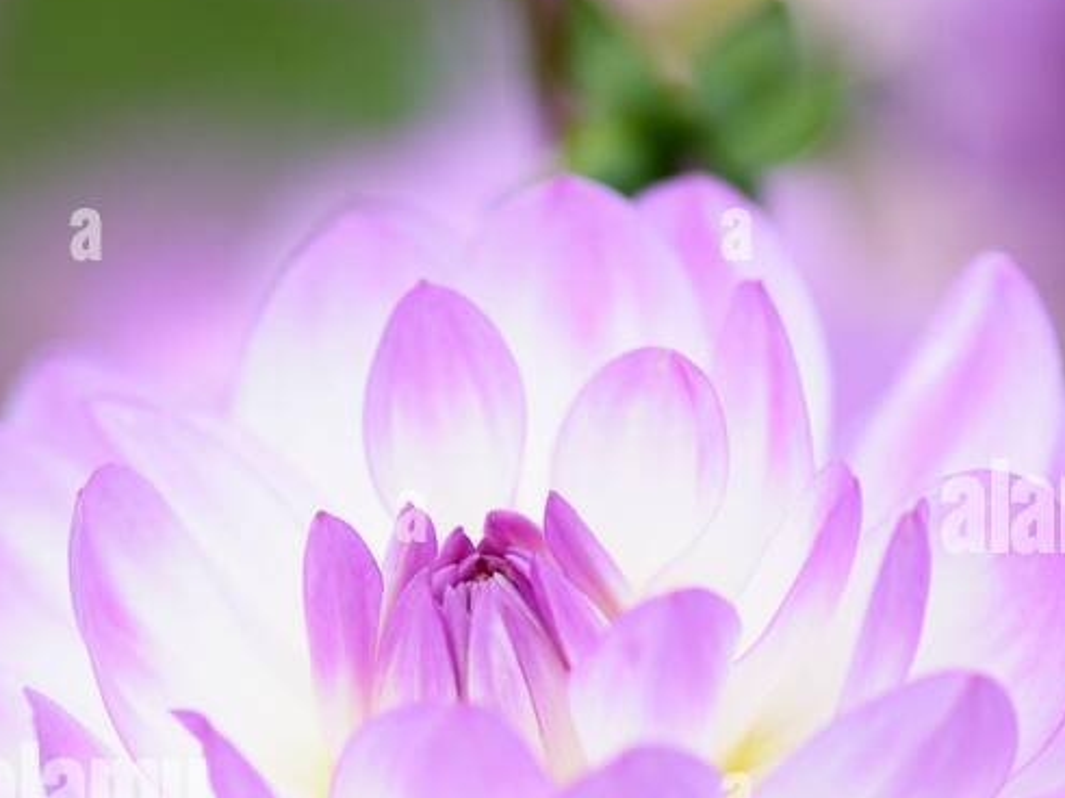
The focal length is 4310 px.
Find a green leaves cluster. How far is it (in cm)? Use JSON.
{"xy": [697, 107], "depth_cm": 34.6}
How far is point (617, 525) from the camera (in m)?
0.32
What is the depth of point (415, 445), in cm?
32.5
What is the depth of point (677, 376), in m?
0.31
